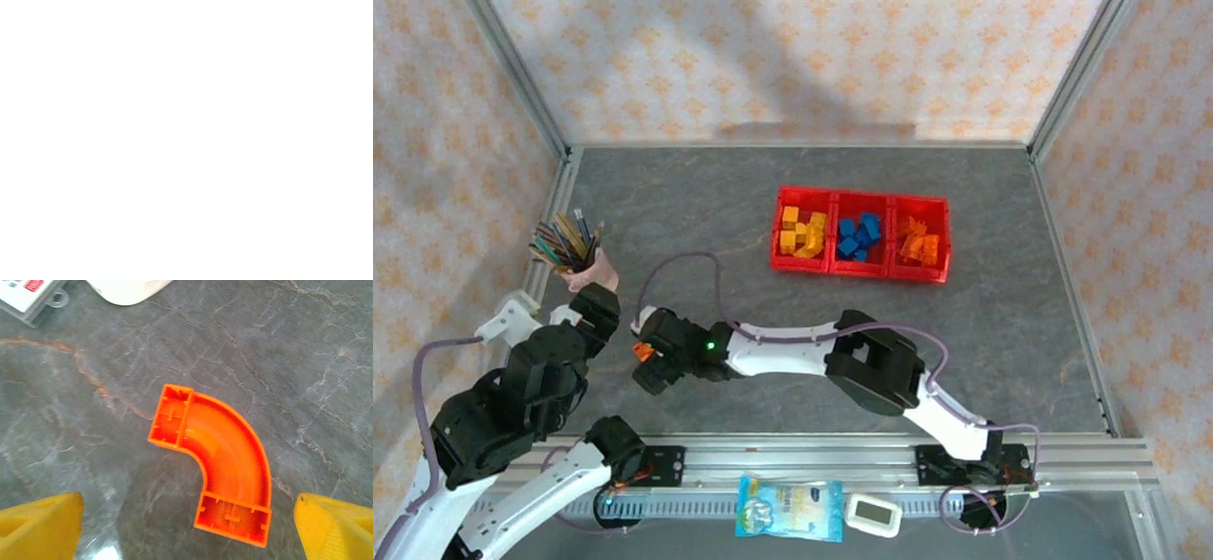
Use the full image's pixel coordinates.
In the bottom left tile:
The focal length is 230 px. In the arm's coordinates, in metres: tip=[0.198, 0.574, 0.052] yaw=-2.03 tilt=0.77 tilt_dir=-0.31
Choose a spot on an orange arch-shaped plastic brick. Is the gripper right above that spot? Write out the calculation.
Orange arch-shaped plastic brick: at (212, 469)
Where the gripper would land: (193, 502)
Gap right in the image ≈ 0.009 m
Gap up in the image ≈ 0.016 m
Image right, in the arm's axes = (cos(yaw), sin(yaw)) = (cos(-2.03), sin(-2.03)) = (-0.443, -0.896)
Image up, in the arm's axes = (-sin(yaw), cos(yaw)) = (0.896, -0.443)
Move = gap right * image right + gap up * image up = 0.009 * (-0.443, -0.896) + 0.016 * (0.896, -0.443) = (0.010, -0.015) m
Goal = tip + move = (0.198, 0.574) + (0.010, -0.015) = (0.208, 0.559) m
Length of the move = sqrt(0.010^2 + (-0.015)^2) = 0.018 m
Lined up (within 0.02 m)? 0.018 < 0.02, so yes
